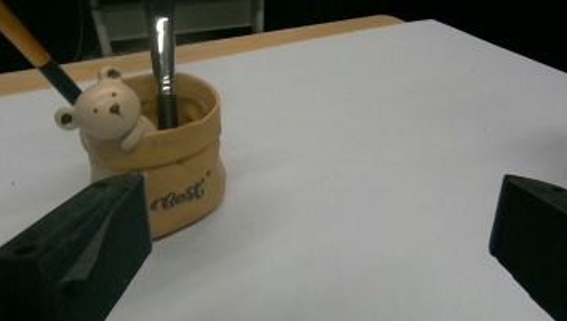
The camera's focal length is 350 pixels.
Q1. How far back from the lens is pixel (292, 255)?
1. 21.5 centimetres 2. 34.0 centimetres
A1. 1

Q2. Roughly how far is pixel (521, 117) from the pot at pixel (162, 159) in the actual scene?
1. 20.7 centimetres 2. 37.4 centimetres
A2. 2

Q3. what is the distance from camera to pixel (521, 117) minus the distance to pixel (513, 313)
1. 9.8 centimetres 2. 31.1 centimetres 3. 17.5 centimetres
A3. 3

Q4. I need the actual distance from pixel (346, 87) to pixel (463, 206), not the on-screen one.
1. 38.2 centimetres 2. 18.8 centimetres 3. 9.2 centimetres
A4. 2

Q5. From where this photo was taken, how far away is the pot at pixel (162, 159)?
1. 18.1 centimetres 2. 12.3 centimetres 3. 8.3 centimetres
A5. 1

